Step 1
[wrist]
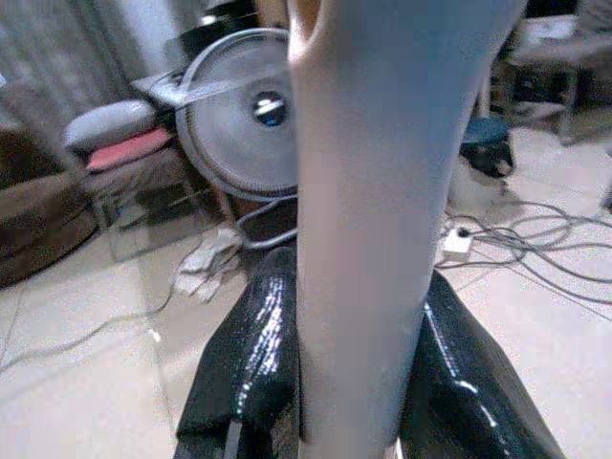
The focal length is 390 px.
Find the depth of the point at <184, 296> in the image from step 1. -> 1384 mm.
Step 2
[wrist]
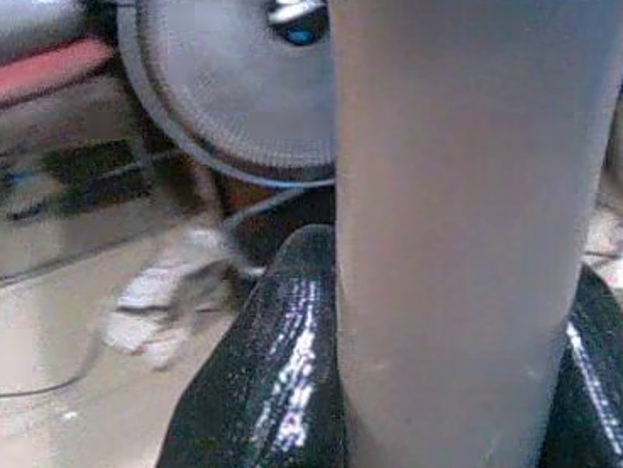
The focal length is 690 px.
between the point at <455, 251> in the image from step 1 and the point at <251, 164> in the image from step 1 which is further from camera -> The point at <455, 251> in the image from step 1.
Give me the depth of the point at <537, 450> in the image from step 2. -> 66 mm.
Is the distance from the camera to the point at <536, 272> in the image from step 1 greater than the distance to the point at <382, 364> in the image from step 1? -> Yes.
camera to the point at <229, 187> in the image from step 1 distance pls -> 951 mm.
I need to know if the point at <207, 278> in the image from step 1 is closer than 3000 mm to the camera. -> Yes.
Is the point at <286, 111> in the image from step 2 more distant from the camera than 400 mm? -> Yes.
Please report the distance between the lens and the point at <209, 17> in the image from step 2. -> 865 mm.
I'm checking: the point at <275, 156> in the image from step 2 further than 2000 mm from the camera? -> No.
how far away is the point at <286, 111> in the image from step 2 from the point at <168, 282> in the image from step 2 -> 577 mm.
